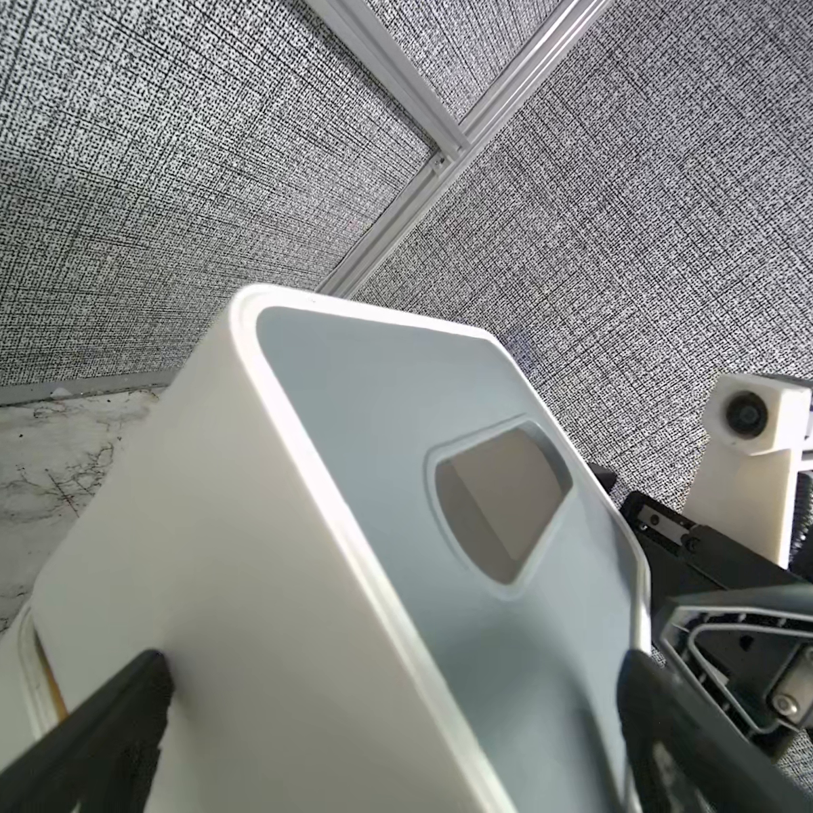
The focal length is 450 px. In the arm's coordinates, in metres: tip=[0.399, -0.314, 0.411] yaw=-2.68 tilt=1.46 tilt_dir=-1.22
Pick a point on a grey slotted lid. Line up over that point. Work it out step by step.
Grey slotted lid: at (422, 438)
Going straight down, the gripper lands at: (384, 671)
Error right in the image ≈ -0.011 m (as if seen from straight overhead; perspective puts the point's pixel right of the landing spot)
Error up in the image ≈ 0.040 m
Image right, in the arm's axes = (cos(yaw), sin(yaw)) = (cos(-2.68), sin(-2.68)) = (-0.895, -0.445)
Image up, in the arm's axes = (-sin(yaw), cos(yaw)) = (0.445, -0.895)
Move = error right * image right + error up * image up = -0.011 * (-0.895, -0.445) + 0.040 * (0.445, -0.895) = (0.028, -0.031) m
Target = tip + move = (0.399, -0.314) + (0.028, -0.031) = (0.427, -0.345) m
Length of the move = sqrt(0.028^2 + (-0.031)^2) = 0.042 m
Already lined up (within 0.02 m)? 0.042 >= 0.02, so no
